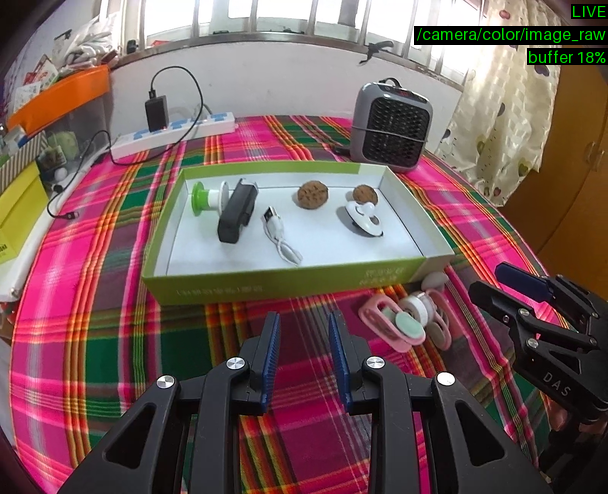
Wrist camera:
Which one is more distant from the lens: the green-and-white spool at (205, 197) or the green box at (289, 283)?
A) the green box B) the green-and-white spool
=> B) the green-and-white spool
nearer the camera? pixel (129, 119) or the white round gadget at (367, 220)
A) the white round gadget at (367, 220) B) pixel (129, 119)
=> A) the white round gadget at (367, 220)
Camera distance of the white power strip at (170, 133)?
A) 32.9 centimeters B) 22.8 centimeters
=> A) 32.9 centimeters
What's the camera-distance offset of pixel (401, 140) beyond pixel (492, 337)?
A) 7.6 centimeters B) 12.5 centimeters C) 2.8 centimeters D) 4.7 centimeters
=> B) 12.5 centimeters
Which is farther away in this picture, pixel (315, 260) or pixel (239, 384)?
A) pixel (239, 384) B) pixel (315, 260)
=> B) pixel (315, 260)
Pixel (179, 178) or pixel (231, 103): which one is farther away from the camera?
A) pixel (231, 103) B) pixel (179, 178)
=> A) pixel (231, 103)
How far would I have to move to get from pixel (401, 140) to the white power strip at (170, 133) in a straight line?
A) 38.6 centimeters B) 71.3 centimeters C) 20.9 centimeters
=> A) 38.6 centimeters
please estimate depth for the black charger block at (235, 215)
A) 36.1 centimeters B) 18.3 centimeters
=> B) 18.3 centimeters
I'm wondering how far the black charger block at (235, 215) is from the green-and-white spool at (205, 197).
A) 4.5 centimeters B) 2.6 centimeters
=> A) 4.5 centimeters
